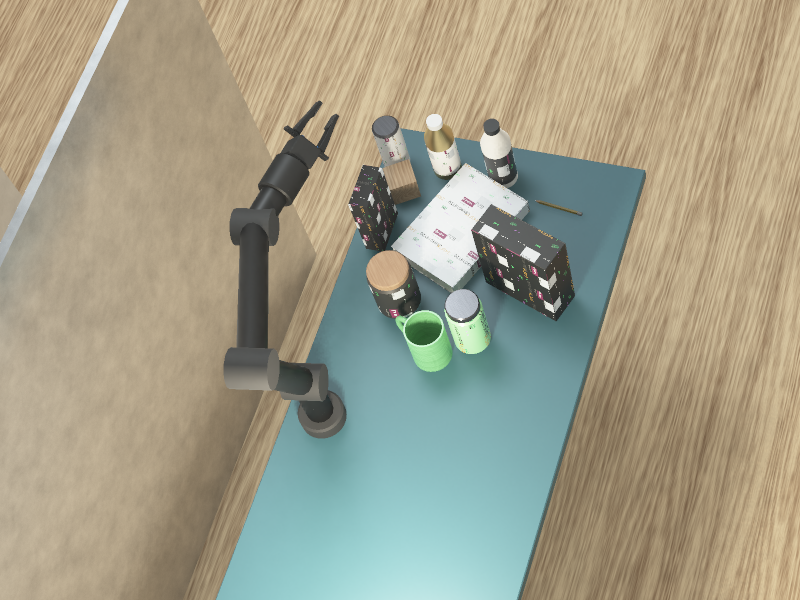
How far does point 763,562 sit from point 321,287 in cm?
122.6

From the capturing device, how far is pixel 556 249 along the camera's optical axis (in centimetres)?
271.7

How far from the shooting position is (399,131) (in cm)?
299.1

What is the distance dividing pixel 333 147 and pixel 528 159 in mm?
1021

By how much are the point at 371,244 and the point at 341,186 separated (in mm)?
937

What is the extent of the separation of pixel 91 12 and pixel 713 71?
1715 millimetres

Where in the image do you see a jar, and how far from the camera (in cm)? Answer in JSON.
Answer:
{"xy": [467, 321], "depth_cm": 276.1}

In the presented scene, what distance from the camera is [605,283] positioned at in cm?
289.0

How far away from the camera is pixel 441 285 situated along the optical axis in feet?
9.684

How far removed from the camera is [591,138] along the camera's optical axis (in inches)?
151.28

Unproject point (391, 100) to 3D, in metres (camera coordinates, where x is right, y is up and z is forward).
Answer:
(-0.022, 0.511, 4.009)

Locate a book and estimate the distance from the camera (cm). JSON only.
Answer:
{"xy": [450, 225], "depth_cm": 297.1}

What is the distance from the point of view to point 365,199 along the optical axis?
2.877 metres

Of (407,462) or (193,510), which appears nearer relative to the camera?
(407,462)

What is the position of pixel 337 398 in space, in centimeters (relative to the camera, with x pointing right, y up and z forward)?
(-11.4, -17.9, 284.1)

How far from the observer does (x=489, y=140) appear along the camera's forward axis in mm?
2906

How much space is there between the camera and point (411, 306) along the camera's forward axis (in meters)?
2.909

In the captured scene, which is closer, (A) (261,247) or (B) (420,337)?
(A) (261,247)

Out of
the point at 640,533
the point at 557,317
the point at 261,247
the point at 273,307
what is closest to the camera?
the point at 261,247
